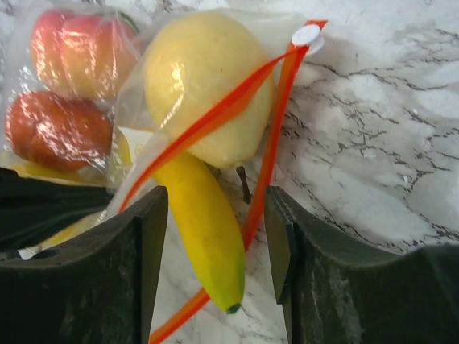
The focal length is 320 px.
Splitting the picture with one vertical line so the red-orange tomato at 59,134 and the banana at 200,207 land on different sides, which side gets the red-orange tomato at 59,134: right or left? -> left
After rotating the image 180 degrees, does the red-orange tomato at 59,134 appear to the left of the banana? -> no
After mirroring the image left-to-right, which would appear higher, the red-orange tomato at 59,134 or the banana? -> the red-orange tomato
